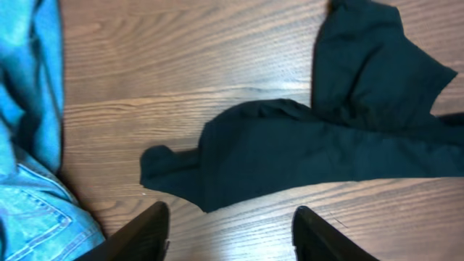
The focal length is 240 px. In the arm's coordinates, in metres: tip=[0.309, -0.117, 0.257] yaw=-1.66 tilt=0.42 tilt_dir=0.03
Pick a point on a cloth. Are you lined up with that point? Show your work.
Cloth: pixel (278, 145)
Where the gripper would land: (241, 146)
Error right in the picture ≈ 0.054 m
Error up in the picture ≈ 0.003 m
Picture right, in the arm's axes = (cos(yaw), sin(yaw)) = (cos(-1.66), sin(-1.66)) = (-0.089, -0.996)
Picture up, in the arm's axes = (-sin(yaw), cos(yaw)) = (0.996, -0.089)
Move = error right · picture right + error up · picture up = 0.054 · (-0.089, -0.996) + 0.003 · (0.996, -0.089) = (-0.002, -0.054) m
Target = tip + move = (0.309, -0.117) + (-0.002, -0.054) = (0.307, -0.171) m
Length of the move = √((-0.002)² + (-0.054)²) = 0.054 m
Lined up (within 0.02 m)? 0.054 ≥ 0.02, so no
